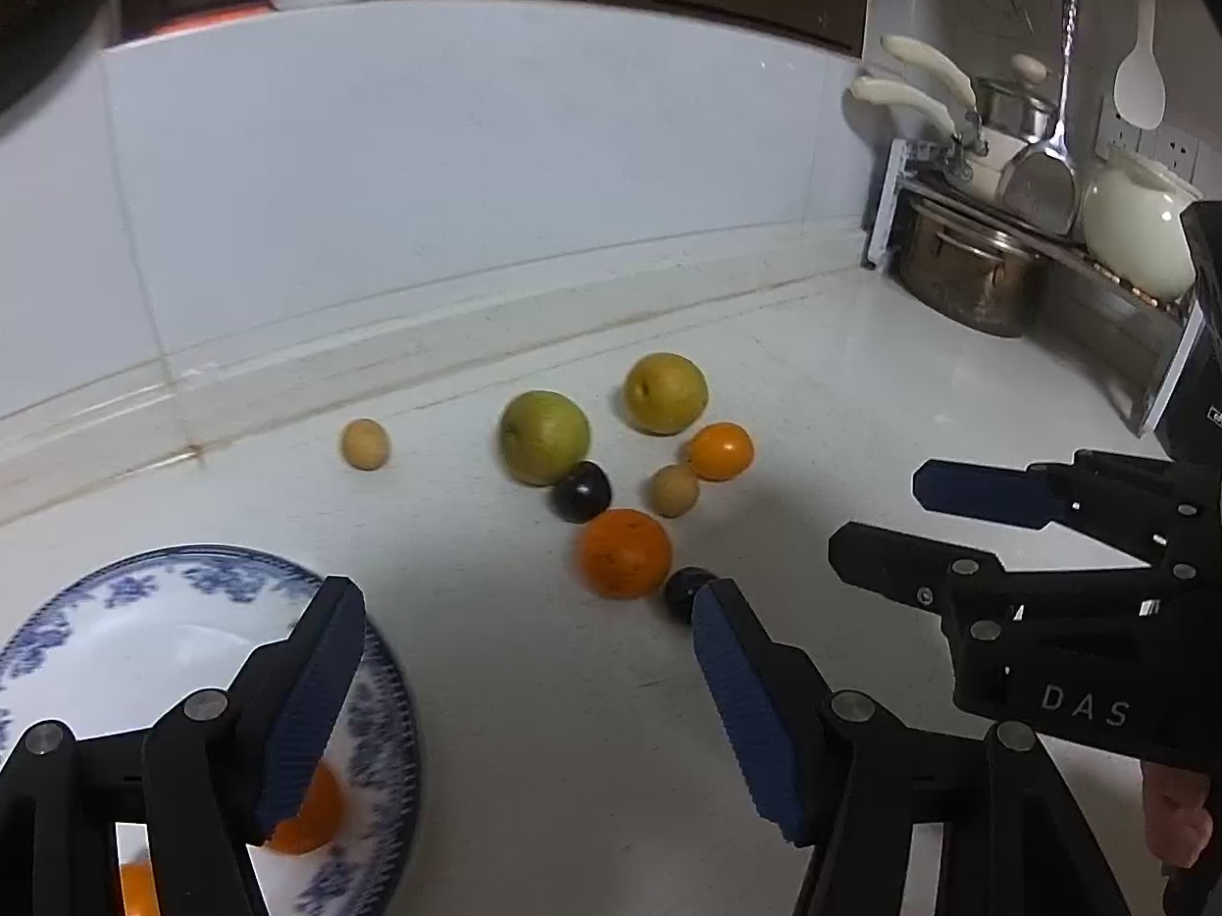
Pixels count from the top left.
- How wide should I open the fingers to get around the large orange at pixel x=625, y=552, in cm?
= 4.1
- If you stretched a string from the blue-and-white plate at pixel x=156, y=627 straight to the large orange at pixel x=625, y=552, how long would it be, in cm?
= 21.5
